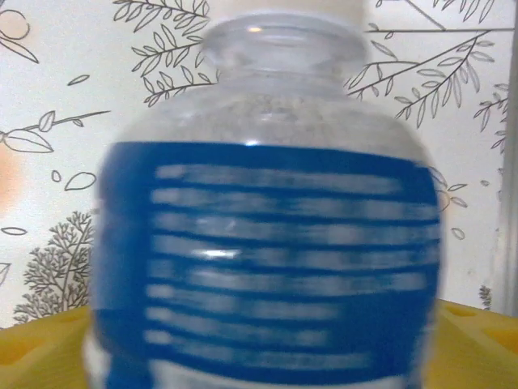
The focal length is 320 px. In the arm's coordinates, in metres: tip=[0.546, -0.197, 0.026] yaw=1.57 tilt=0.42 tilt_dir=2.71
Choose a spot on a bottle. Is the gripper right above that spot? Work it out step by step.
Bottle: pixel (223, 196)
Where the gripper would land: (261, 306)
Error right in the image ≈ -0.012 m
Error up in the image ≈ 0.036 m
Image right, in the arm's axes = (cos(yaw), sin(yaw)) = (cos(1.57), sin(1.57)) = (0.001, 1.000)
Image up, in the arm's axes = (-sin(yaw), cos(yaw)) = (-1.000, 0.001)
Move = error right · image right + error up · image up = -0.012 · (0.001, 1.000) + 0.036 · (-1.000, 0.001) = (-0.036, -0.012) m
Target = tip + move = (0.546, -0.197) + (-0.036, -0.012) = (0.510, -0.209) m
Length of the move = √((-0.036)² + (-0.012)²) = 0.038 m
Lined up (within 0.02 m)? 0.038 ≥ 0.02, so no
